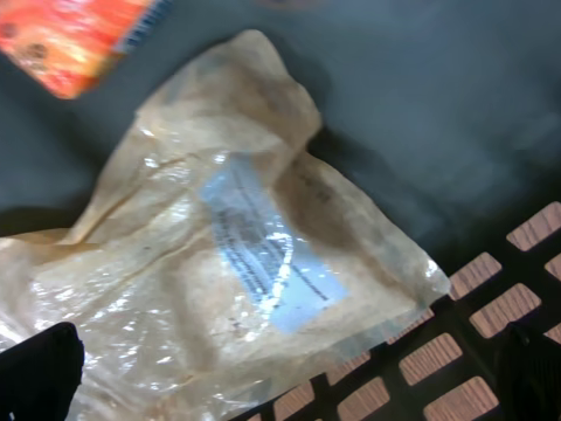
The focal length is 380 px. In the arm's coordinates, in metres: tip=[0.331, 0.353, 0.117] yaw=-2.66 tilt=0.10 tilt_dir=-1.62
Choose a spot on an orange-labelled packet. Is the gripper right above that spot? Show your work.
Orange-labelled packet: at (63, 36)
Going straight down, the gripper lands at: (259, 237)
Error right in the picture ≈ -0.069 m
Error up in the picture ≈ 0.075 m
Picture right, in the arm's axes = (cos(yaw), sin(yaw)) = (cos(-2.66), sin(-2.66)) = (-0.886, -0.463)
Picture up, in the arm's axes = (-sin(yaw), cos(yaw)) = (0.463, -0.886)
Move = error right · picture right + error up · picture up = -0.069 · (-0.886, -0.463) + 0.075 · (0.463, -0.886) = (0.096, -0.035) m
New position = tip + move = (0.331, 0.353) + (0.096, -0.035) = (0.427, 0.318) m
Length of the move = √(0.096² + (-0.035)²) = 0.102 m
Lined up (within 0.02 m)? 0.102 ≥ 0.02, so no
